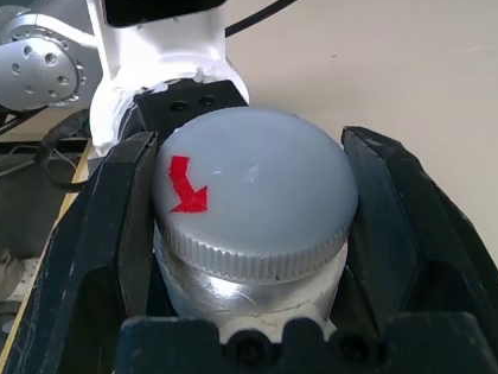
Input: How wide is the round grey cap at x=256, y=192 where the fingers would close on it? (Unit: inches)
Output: Maybe 2 in.
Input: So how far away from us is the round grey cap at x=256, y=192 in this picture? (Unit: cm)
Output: Close to 11 cm.
